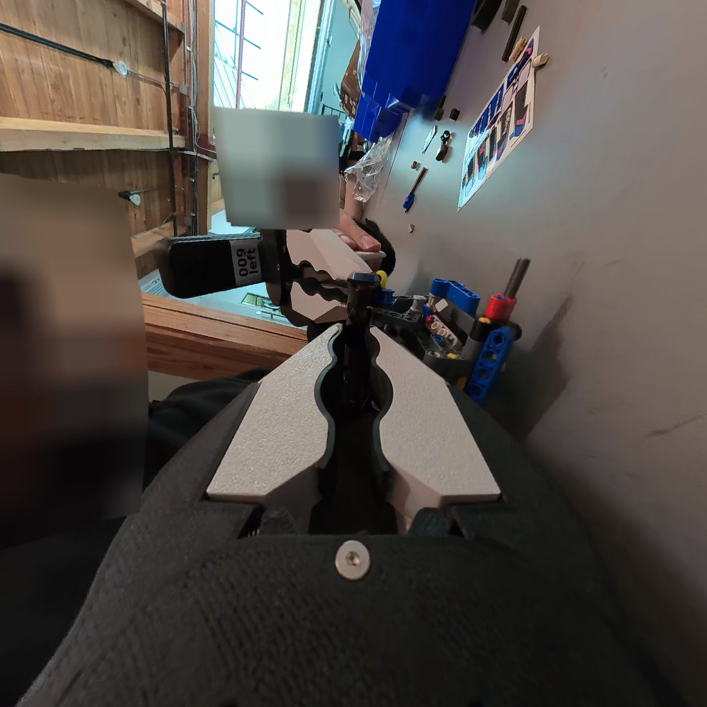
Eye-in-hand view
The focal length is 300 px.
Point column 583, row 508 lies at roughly 4 in from the camera.
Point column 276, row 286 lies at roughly 10 in from the camera.
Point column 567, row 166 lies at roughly 5 in from the camera.
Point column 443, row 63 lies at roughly 14 in from the camera.
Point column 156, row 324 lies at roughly 33 in from the camera.
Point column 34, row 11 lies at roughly 92 in from the camera.
